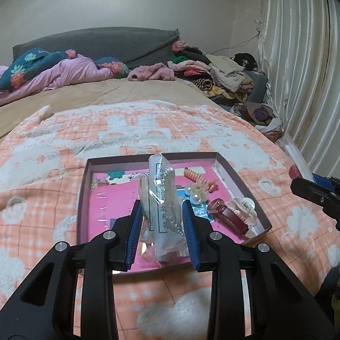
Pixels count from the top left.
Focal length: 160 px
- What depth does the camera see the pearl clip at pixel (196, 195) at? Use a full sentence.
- The estimated depth of the pearl clip at pixel (196, 195) from the camera is 285 millimetres.
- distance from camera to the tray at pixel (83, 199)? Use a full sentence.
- Seen from the camera, the tray at pixel (83, 199) lies at a depth of 237 millimetres.
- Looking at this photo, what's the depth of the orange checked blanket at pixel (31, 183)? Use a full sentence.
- The orange checked blanket at pixel (31, 183) sits 251 millimetres from the camera.
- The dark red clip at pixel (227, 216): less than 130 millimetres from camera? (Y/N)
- N
